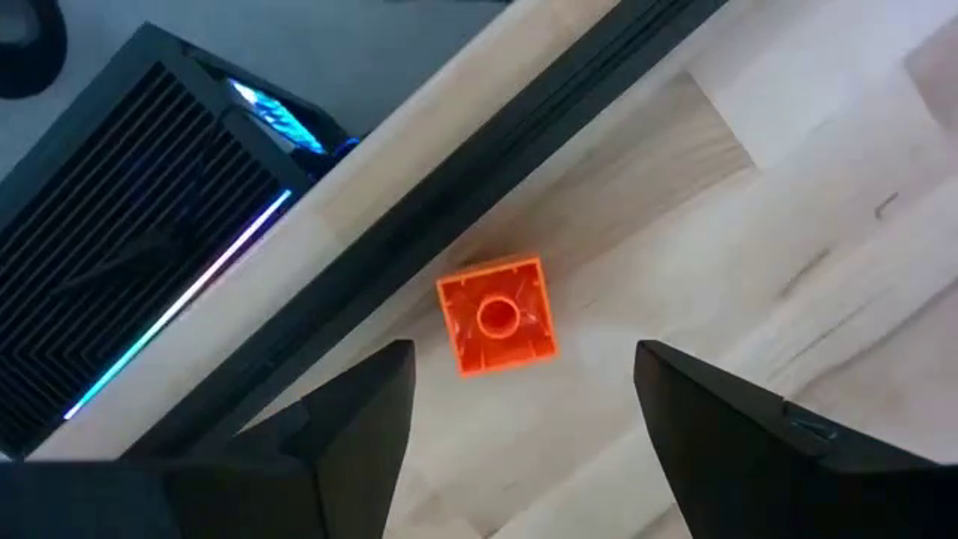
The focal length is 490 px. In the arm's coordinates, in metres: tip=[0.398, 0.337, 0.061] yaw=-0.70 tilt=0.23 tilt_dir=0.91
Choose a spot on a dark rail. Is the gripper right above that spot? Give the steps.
Dark rail: pixel (448, 178)
Where the gripper would land: (518, 321)
Offset right in the picture ≈ -0.022 m
Offset up in the picture ≈ 0.043 m
Picture right, in the arm's axes = (cos(yaw), sin(yaw)) = (cos(-0.70), sin(-0.70)) = (0.765, -0.644)
Picture up, in the arm's axes = (-sin(yaw), cos(yaw)) = (0.644, 0.765)
Move = offset right * picture right + offset up * picture up = -0.022 * (0.765, -0.644) + 0.043 * (0.644, 0.765) = (0.011, 0.047) m
New position = tip + move = (0.398, 0.337) + (0.011, 0.047) = (0.409, 0.384) m
Length of the move = sqrt(0.011^2 + 0.047^2) = 0.048 m
Lined up (within 0.02 m)? 0.048 >= 0.02, so no
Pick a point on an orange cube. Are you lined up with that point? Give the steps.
Orange cube: pixel (497, 313)
Where the gripper would land: (518, 321)
Offset right in the picture ≈ -0.007 m
Offset up in the picture ≈ 0.002 m
Picture right, in the arm's axes = (cos(yaw), sin(yaw)) = (cos(-0.70), sin(-0.70)) = (0.765, -0.644)
Picture up, in the arm's axes = (-sin(yaw), cos(yaw)) = (0.644, 0.765)
Move = offset right * picture right + offset up * picture up = -0.007 * (0.765, -0.644) + 0.002 * (0.644, 0.765) = (-0.004, 0.006) m
New position = tip + move = (0.398, 0.337) + (-0.004, 0.006) = (0.394, 0.343) m
Length of the move = sqrt((-0.004)^2 + 0.006^2) = 0.007 m
Lined up (within 0.02 m)? 0.007 < 0.02, so yes
